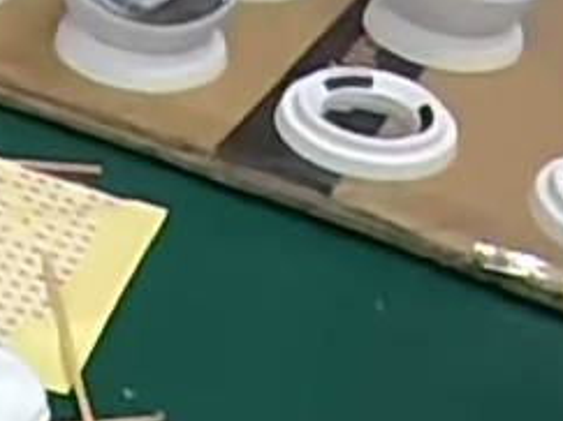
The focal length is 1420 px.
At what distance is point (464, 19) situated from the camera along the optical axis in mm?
659

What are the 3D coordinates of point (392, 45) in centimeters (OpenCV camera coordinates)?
(5.2, -7.7, 67.6)

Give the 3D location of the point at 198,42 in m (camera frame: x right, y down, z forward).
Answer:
(-0.037, -0.073, 0.625)

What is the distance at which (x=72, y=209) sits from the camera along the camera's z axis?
1.762 ft

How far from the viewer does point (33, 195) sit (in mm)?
541

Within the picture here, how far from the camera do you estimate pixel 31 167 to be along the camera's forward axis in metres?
0.555

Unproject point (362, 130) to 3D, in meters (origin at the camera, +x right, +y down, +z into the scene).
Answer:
(0.033, -0.032, 0.584)

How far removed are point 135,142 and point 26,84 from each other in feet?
0.185

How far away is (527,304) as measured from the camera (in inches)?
21.08

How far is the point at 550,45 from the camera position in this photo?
27.58 inches

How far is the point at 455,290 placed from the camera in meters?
0.542

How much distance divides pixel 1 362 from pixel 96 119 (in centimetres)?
16.5

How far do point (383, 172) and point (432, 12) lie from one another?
12.0 centimetres

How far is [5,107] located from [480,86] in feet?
0.742

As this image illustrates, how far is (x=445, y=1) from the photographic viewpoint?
652 millimetres

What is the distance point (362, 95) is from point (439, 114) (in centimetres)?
4.2

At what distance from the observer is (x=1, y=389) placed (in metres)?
0.437
